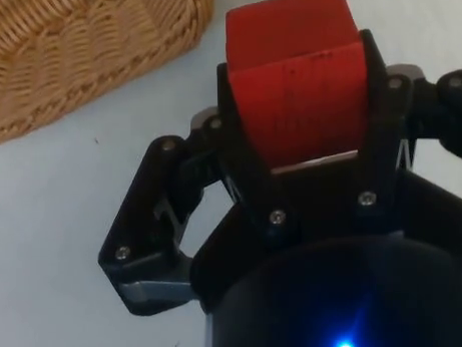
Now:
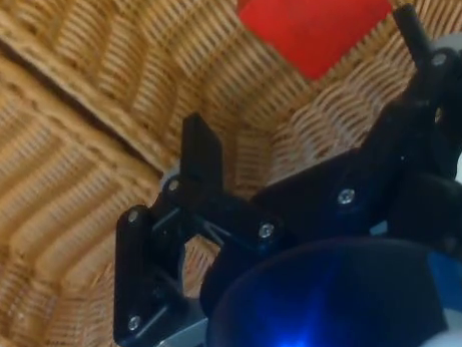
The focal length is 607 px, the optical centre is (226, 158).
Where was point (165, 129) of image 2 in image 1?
out of view
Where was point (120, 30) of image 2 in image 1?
out of view
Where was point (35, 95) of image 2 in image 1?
out of view
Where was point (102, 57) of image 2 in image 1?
out of view
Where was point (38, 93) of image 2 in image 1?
out of view
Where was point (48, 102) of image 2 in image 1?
out of view
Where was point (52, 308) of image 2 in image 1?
out of view
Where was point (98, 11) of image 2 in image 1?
out of view
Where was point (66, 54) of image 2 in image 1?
out of view
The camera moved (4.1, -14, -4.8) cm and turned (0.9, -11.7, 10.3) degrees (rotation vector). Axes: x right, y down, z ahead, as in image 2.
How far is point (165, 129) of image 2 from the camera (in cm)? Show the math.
Same point in image 1: out of view, so can't triangulate
Depth by eye ≈ 33.1 cm
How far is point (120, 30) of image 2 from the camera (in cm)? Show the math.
Same point in image 1: out of view, so can't triangulate
Depth by eye ≈ 32.2 cm
